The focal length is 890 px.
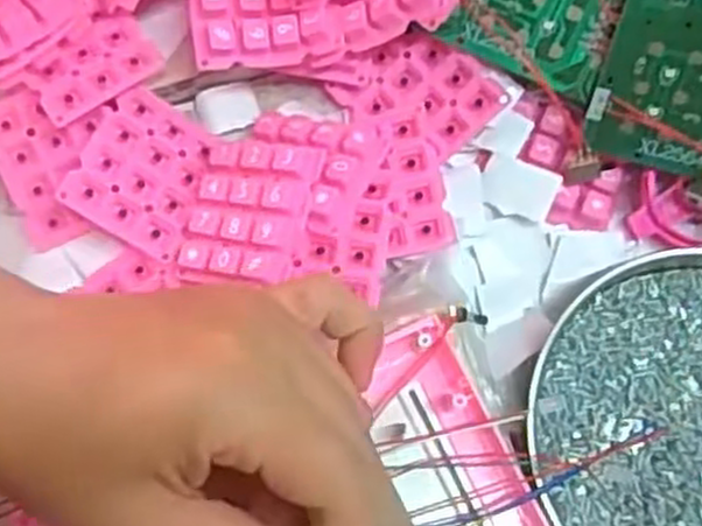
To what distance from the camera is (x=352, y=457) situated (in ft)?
0.73

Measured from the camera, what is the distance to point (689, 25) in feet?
1.11

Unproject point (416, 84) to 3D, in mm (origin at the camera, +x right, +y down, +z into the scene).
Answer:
(27, -73, 374)

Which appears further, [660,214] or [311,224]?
[660,214]

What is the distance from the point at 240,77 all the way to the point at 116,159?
67 mm

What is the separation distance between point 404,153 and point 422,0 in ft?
0.19

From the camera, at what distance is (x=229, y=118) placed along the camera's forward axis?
1.236 ft

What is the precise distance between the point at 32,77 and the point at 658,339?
261mm

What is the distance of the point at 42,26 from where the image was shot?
33.1 cm

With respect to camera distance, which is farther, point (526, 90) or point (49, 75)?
point (526, 90)

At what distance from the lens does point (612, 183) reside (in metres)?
0.37

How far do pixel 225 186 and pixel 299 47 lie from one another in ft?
0.20

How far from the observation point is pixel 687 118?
1.156 feet

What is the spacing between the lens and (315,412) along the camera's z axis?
0.22 m

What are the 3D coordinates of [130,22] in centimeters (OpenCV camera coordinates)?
(-8.8, -9.6, 35.7)

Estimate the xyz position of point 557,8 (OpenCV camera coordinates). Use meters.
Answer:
(0.079, -0.098, 0.357)

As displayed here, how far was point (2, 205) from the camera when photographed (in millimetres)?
364

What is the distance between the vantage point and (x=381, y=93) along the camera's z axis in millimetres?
377

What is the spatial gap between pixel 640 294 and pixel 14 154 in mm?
254

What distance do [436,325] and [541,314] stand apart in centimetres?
5.4
